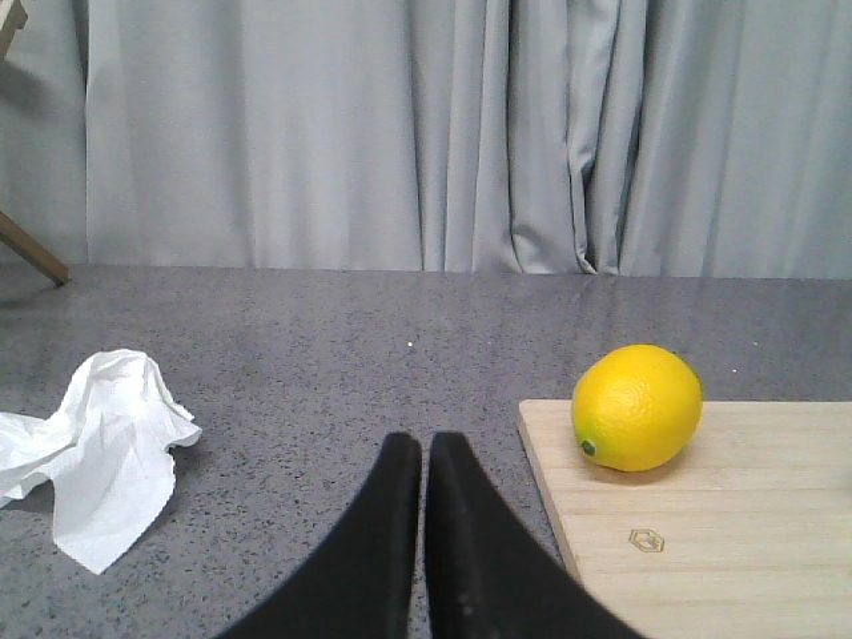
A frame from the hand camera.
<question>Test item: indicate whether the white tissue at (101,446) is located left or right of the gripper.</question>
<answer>Left.</answer>
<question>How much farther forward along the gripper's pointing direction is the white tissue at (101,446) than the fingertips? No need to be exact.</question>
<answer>23 cm.</answer>
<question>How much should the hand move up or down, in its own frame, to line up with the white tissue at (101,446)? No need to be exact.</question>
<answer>Down 14 cm.</answer>
